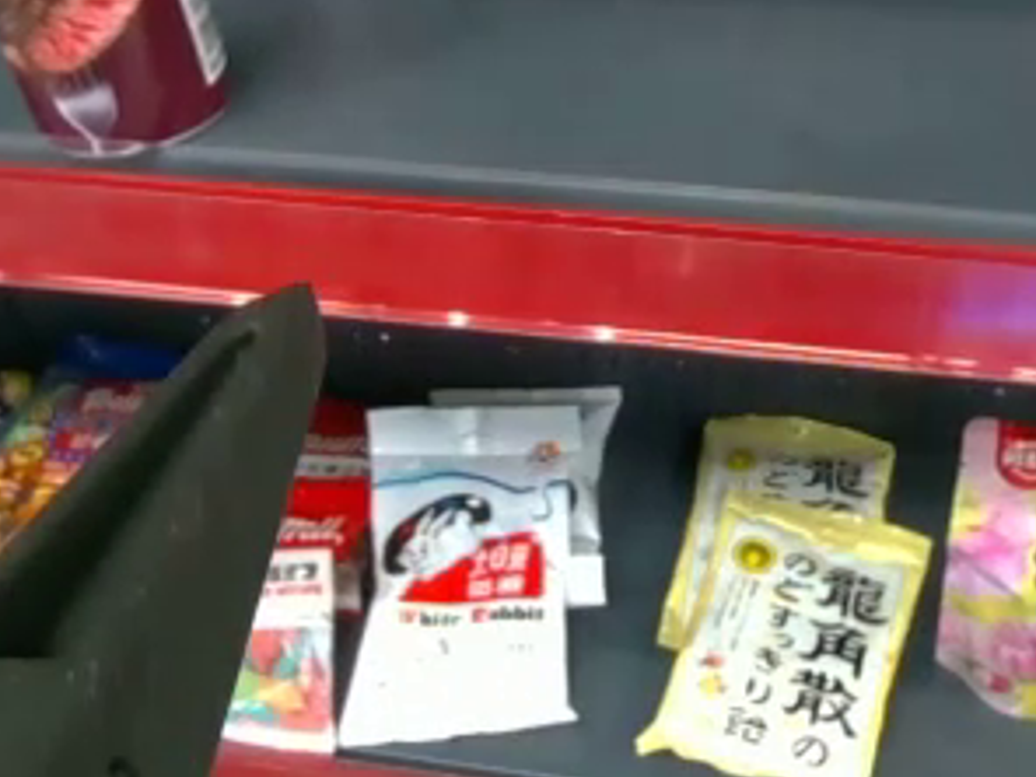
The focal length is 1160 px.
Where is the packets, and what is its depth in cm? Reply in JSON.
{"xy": [799, 607], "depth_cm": 72.8}
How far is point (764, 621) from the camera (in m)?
0.720
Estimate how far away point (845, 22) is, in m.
0.444
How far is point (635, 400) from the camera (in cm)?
87.4
